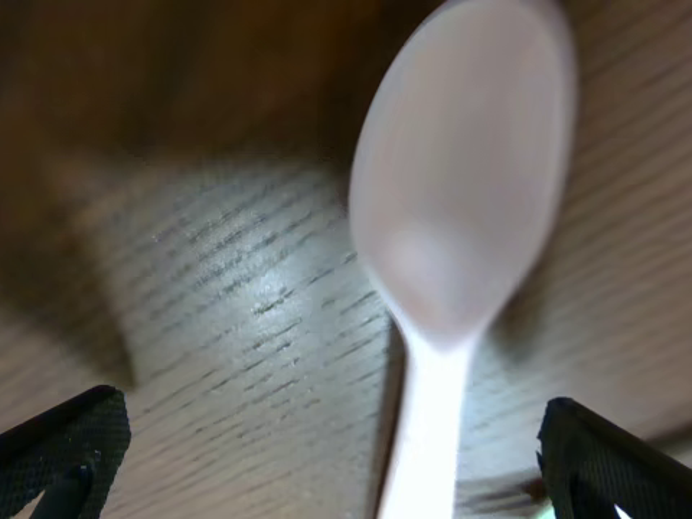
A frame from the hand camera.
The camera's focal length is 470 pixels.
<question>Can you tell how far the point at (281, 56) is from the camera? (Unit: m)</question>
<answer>0.068 m.</answer>
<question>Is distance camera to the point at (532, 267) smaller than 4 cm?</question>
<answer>No.</answer>
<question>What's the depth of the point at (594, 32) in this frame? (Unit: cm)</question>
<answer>6.9 cm.</answer>
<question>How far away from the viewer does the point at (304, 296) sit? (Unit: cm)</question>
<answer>9.0 cm.</answer>
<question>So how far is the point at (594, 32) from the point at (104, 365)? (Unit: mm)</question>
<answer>106 mm.</answer>
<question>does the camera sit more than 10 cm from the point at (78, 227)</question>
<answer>No.</answer>
